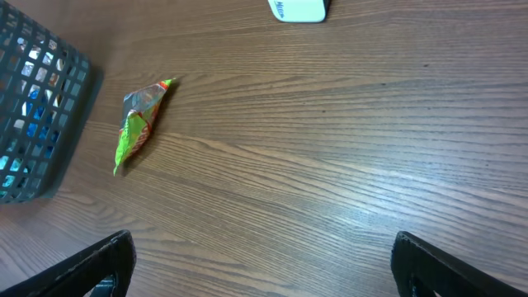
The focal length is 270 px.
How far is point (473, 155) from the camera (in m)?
0.286
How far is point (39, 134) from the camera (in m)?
0.544
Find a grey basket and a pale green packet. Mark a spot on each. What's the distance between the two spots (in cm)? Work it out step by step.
Grey basket: pixel (46, 75), depth ≈ 53.1 cm
Pale green packet: pixel (142, 101), depth ≈ 49.2 cm
Offset across the image ≈ 22.0 cm
Depth offset = 53.1 - 49.2 = 3.9 cm
Distance = √(offset across the image² + depth offset²) = √(22.0² + 3.9²) = 22.3 cm
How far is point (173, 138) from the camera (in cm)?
48.9
